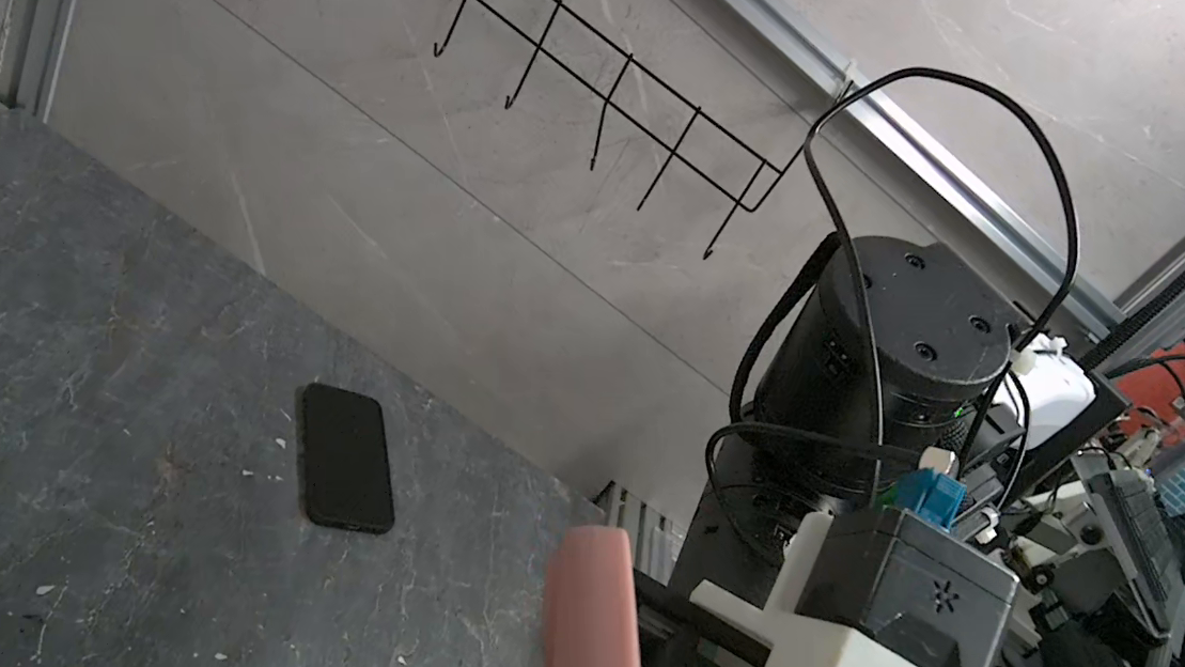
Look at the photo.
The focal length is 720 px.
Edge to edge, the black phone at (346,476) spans 7.9 cm.
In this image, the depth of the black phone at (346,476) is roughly 62.6 cm.
